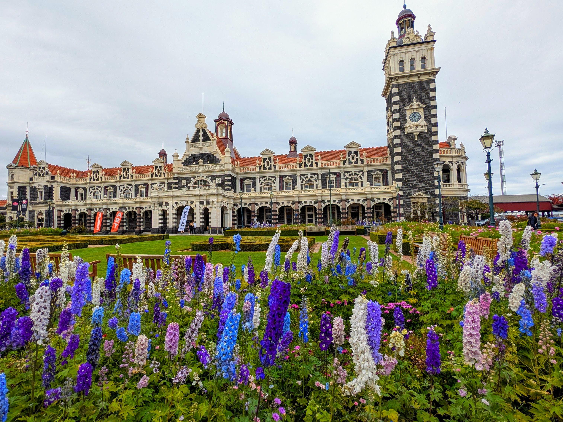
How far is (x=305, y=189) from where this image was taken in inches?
1483

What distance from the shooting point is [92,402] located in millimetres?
2228

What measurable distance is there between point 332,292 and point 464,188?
3471 cm

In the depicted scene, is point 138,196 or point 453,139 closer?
point 453,139

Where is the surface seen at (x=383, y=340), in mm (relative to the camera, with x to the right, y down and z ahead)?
(1198, 1529, 3656)

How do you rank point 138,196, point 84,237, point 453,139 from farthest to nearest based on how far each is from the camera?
point 138,196 → point 453,139 → point 84,237

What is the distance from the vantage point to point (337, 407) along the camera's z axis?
2.21 m

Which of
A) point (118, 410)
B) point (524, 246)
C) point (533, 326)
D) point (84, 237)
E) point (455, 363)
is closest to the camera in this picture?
point (118, 410)

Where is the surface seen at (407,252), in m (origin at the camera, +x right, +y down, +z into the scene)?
(5.59, 1.84, 13.90)

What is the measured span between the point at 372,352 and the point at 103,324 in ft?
9.85

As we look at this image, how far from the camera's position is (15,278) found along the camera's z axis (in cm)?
520

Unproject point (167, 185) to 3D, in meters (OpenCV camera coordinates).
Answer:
(-16.40, -3.68, 42.14)

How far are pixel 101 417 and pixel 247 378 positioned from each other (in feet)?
4.03

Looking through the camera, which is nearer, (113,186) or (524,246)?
(524,246)

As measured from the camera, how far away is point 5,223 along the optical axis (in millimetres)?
41355

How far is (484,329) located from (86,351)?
4.15 metres

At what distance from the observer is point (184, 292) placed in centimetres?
453

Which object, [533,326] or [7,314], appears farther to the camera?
[533,326]

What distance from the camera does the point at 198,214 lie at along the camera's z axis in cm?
3469

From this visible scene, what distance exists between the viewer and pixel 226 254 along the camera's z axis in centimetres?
1345

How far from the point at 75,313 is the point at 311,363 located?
2.55 m

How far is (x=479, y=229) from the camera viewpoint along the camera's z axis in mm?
12388

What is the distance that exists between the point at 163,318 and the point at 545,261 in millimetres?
4360
